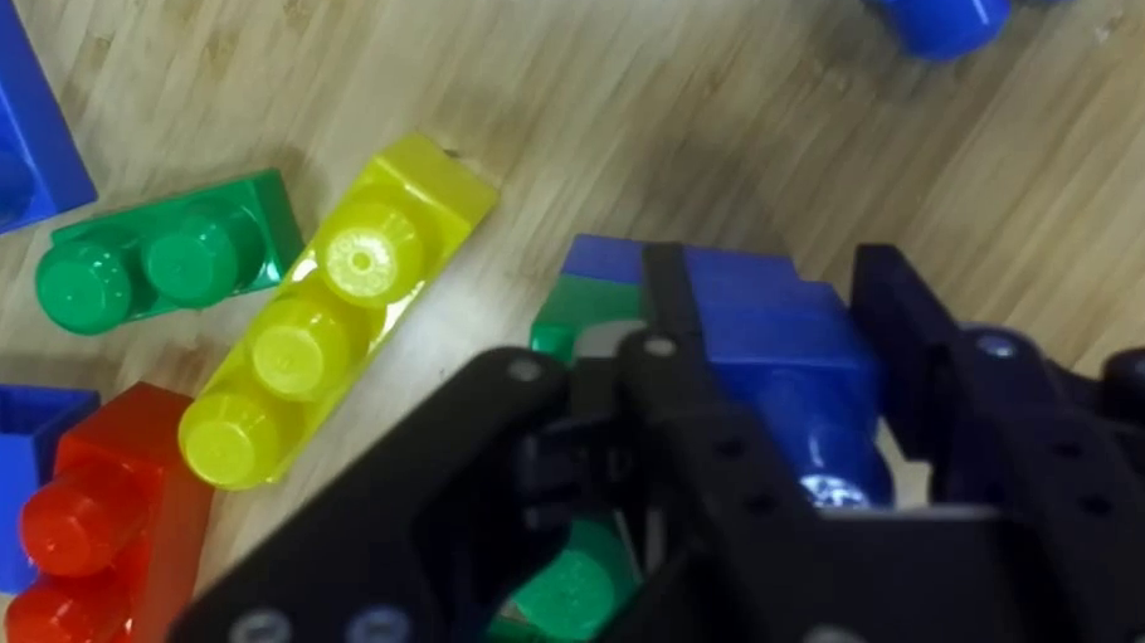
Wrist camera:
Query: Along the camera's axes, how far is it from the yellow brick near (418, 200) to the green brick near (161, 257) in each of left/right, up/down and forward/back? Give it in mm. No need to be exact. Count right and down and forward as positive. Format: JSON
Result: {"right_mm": -67, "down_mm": 14, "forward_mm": 11}
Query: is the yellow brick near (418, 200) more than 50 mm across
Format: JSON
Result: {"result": false}
